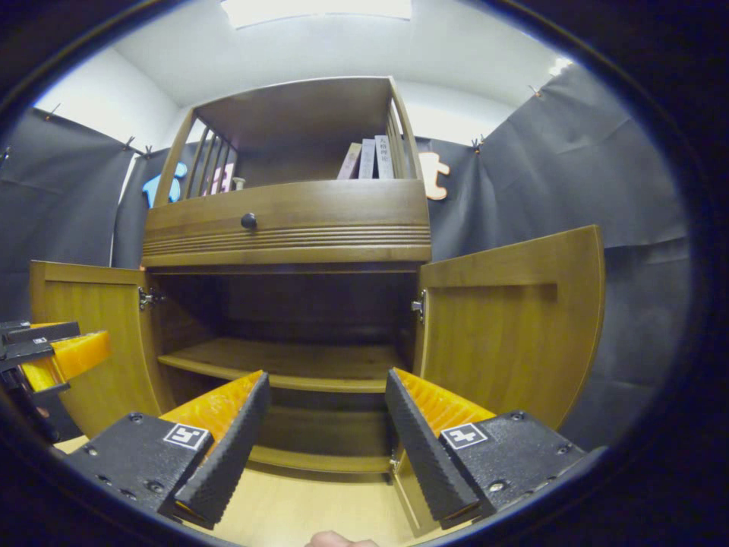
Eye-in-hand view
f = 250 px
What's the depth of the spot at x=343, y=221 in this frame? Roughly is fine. Measured from the camera, the spot at x=343, y=221 is 348 millimetres away.
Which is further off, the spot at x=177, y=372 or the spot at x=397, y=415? As for the spot at x=177, y=372 and the spot at x=397, y=415, the farther away is the spot at x=177, y=372.
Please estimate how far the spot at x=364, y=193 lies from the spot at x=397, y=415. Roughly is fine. The spot at x=364, y=193 and the spot at x=397, y=415 are 335 millimetres apart.
